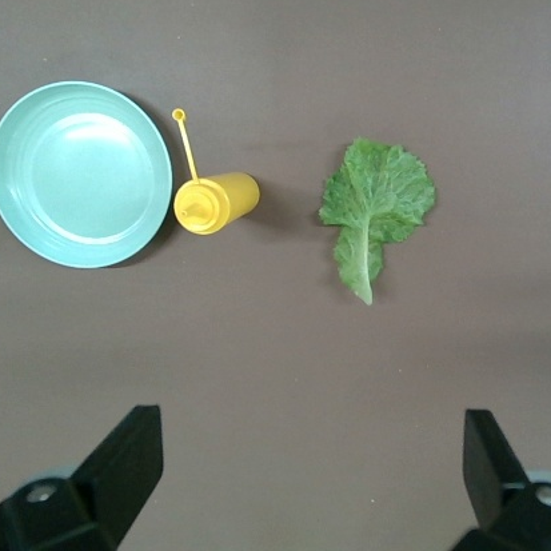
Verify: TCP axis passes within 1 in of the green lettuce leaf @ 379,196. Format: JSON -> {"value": false}
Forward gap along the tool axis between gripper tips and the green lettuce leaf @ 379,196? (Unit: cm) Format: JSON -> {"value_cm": 39.7}
